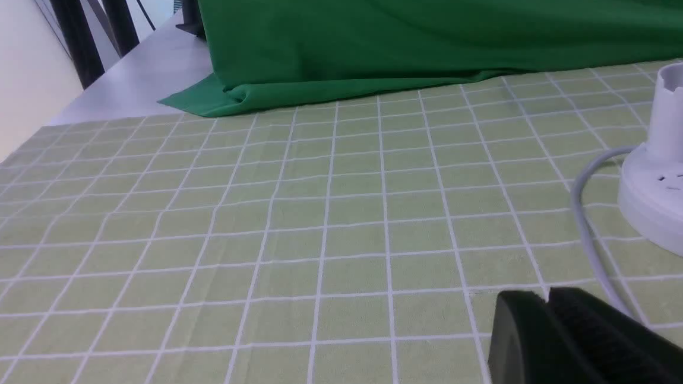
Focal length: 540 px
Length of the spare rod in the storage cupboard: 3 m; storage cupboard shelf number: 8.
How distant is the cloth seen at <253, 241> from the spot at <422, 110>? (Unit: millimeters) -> 257
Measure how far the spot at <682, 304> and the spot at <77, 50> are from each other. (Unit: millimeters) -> 1290
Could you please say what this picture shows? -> It shows a tabletop marked with a grid of pale lines, with green fabric along the back, a white object with a grey cable at the right, and a dark gripper part at the bottom edge.
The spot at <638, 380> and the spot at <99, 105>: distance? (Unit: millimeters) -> 775
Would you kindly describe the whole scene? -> A greenish surface covered in a pale grid fills most of the view and is largely empty. Green fabric lies along the far side, and a white rounded object with a grey cable sits at the right edge. Part of a dark gripper is visible at the lower right.
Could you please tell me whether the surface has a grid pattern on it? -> Yes, it does.
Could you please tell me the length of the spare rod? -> 3 m.
